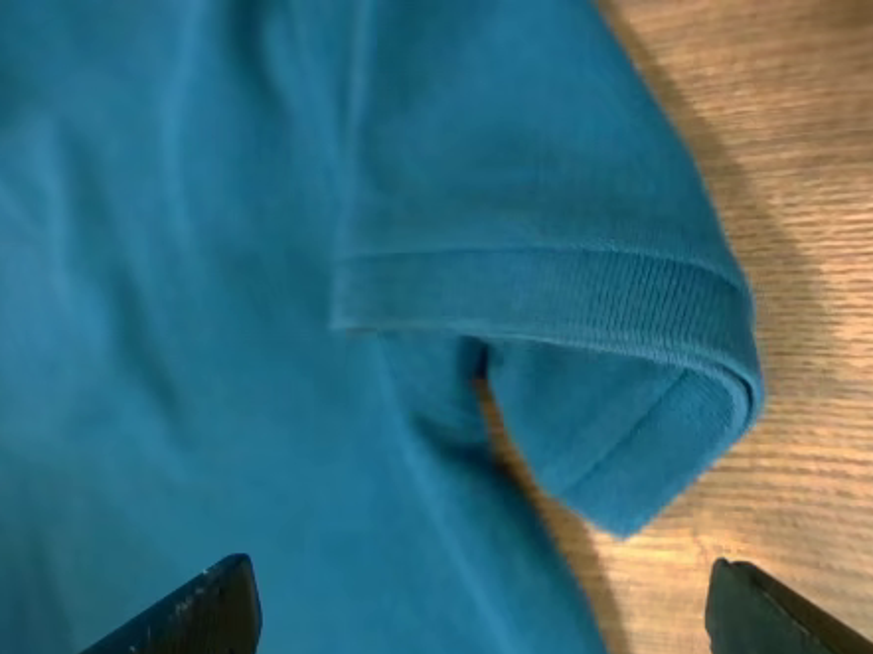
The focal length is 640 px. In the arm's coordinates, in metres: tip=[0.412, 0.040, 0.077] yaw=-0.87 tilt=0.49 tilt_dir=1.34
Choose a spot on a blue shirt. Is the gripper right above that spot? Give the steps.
Blue shirt: at (255, 216)
Spot straight below the gripper: (575, 490)
Gap right in the picture ≈ -0.108 m
Gap up in the picture ≈ 0.074 m
Picture right, in the arm's axes = (cos(yaw), sin(yaw)) = (cos(-0.87), sin(-0.87)) = (0.645, -0.764)
Picture up, in the arm's axes = (-sin(yaw), cos(yaw)) = (0.764, 0.645)
Move = gap right × picture right + gap up × picture up = -0.108 × (0.645, -0.764) + 0.074 × (0.764, 0.645) = (-0.013, 0.130) m
Target = tip + move = (0.412, 0.040) + (-0.013, 0.130) = (0.399, 0.170) m
Distance to move = √((-0.013)² + 0.130²) = 0.131 m
Lined up (within 0.02 m)? 0.131 ≥ 0.02, so no
